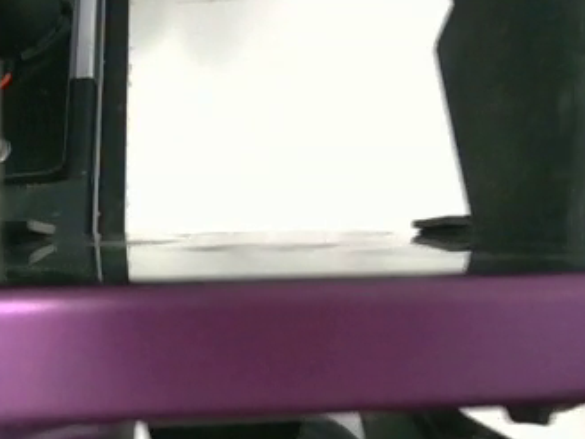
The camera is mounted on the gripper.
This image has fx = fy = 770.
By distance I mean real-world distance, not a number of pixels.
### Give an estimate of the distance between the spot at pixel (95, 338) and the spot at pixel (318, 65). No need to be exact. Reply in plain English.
Taking depth into account, the spot at pixel (95, 338) and the spot at pixel (318, 65) are 0.37 metres apart.

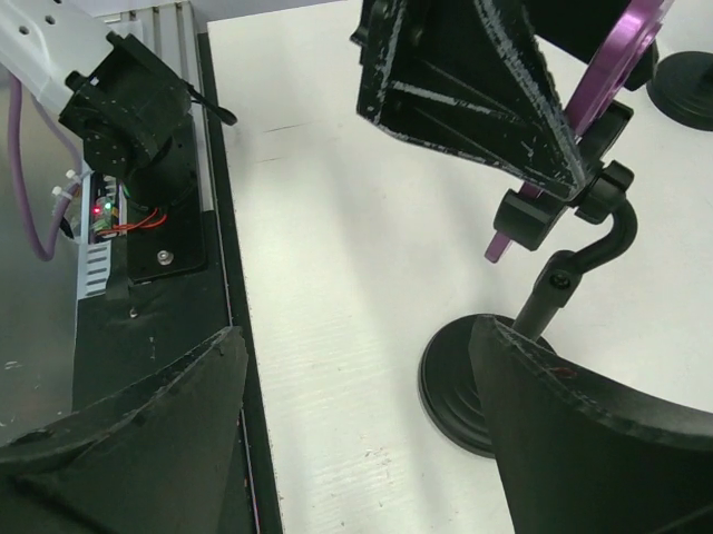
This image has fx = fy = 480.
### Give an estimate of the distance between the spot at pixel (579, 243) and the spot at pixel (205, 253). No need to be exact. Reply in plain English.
Taking depth into account, the spot at pixel (579, 243) and the spot at pixel (205, 253) are 0.34 metres apart.

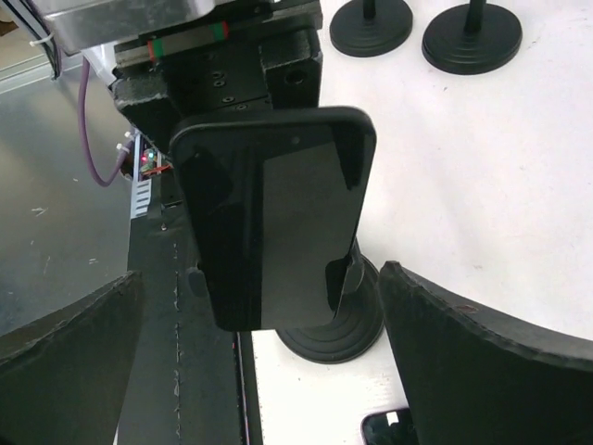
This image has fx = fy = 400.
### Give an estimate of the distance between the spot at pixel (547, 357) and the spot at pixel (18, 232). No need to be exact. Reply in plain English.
Taking depth into account, the spot at pixel (547, 357) and the spot at pixel (18, 232) are 0.64 metres apart.

